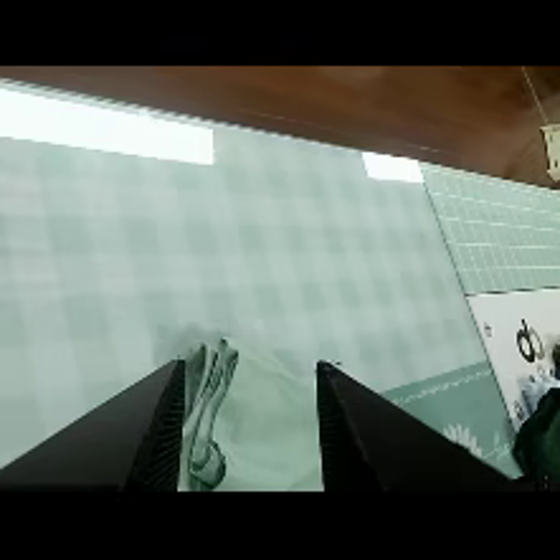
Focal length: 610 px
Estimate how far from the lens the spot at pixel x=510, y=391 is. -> 103.2cm.
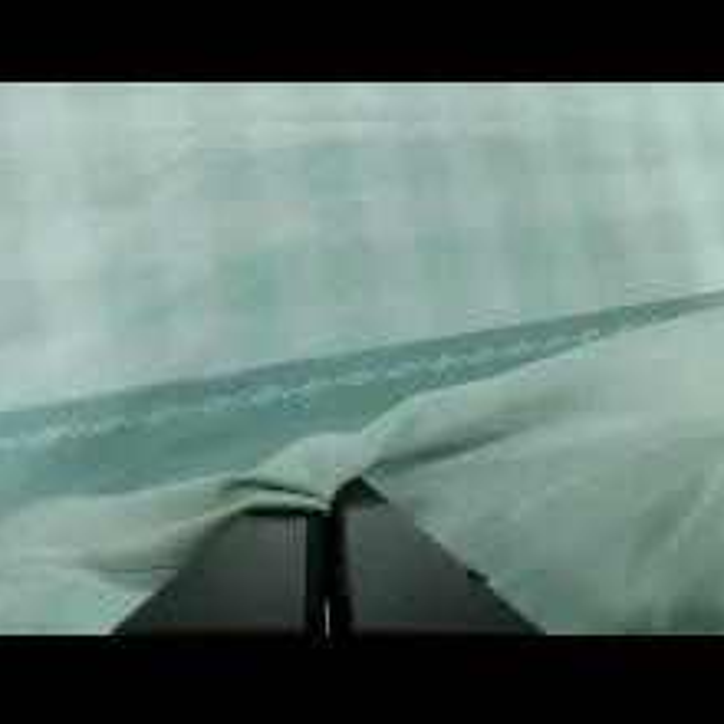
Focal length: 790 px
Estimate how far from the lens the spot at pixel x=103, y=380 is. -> 47.8cm.
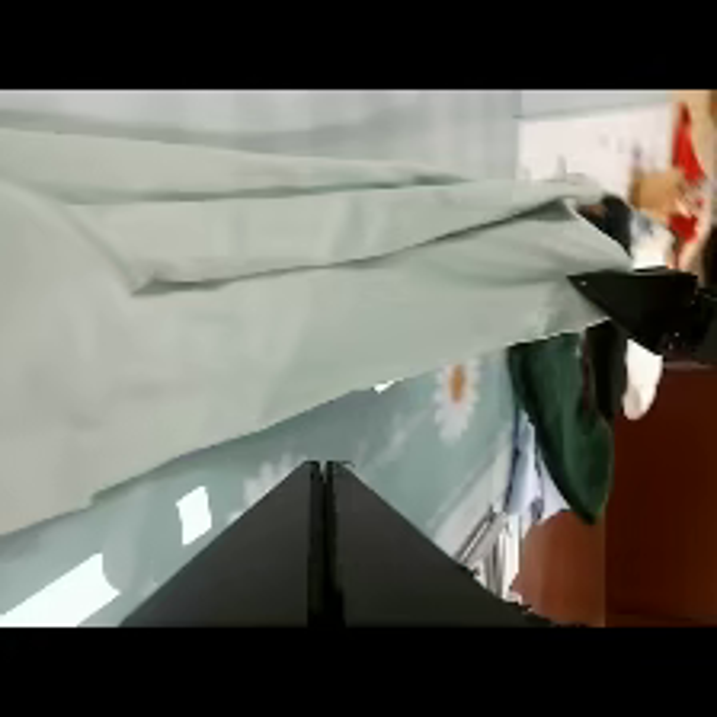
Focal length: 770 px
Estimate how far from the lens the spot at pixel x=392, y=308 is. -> 53.7cm.
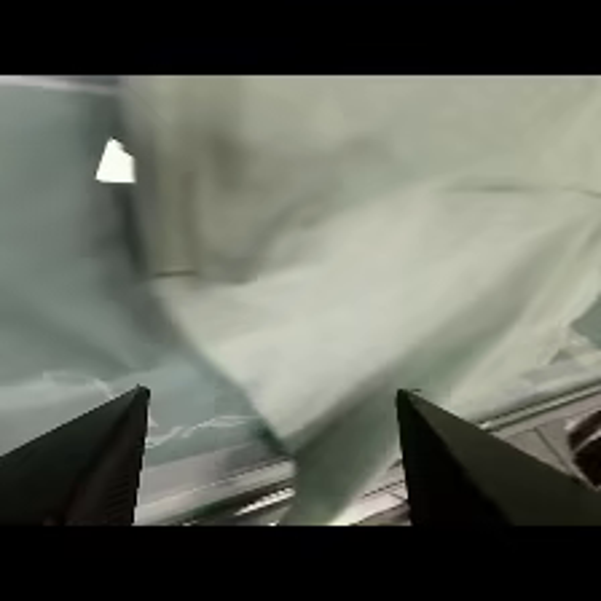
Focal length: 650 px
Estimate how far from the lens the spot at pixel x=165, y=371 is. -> 19.4cm.
